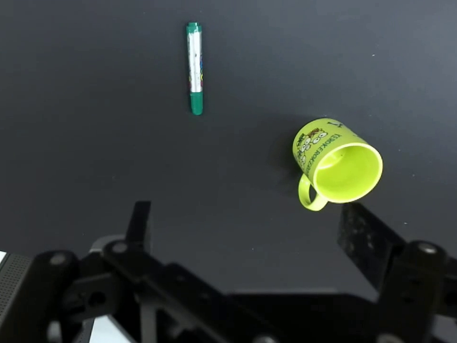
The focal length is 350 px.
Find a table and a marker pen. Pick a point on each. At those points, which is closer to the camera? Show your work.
Table: pixel (43, 143), depth ≈ 51.9 cm
Marker pen: pixel (195, 69), depth ≈ 45.5 cm
Compare the depths: 45.5 < 51.9
Closer to the camera: marker pen
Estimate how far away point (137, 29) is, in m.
0.447
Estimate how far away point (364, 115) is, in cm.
50.6
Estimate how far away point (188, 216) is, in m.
0.584
